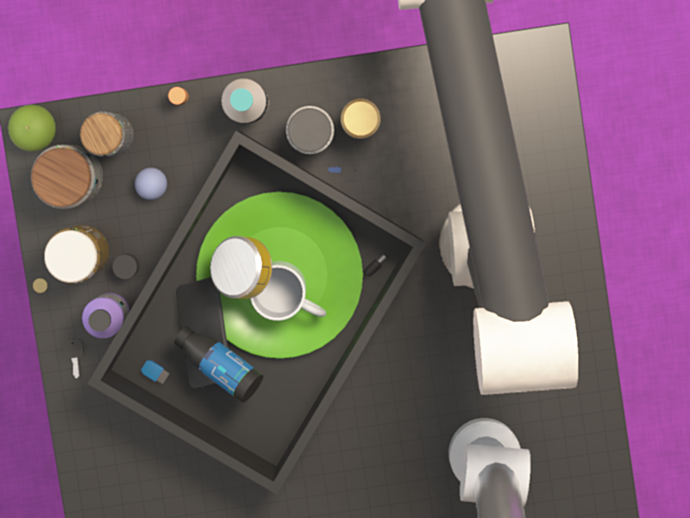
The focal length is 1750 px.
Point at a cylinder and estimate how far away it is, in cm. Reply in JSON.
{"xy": [178, 96], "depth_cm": 243.2}
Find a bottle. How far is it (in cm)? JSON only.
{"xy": [245, 101], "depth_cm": 231.0}
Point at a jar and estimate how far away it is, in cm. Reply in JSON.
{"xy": [76, 254], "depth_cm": 237.5}
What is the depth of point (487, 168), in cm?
201.9
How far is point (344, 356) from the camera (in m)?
2.447
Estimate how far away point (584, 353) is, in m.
2.509
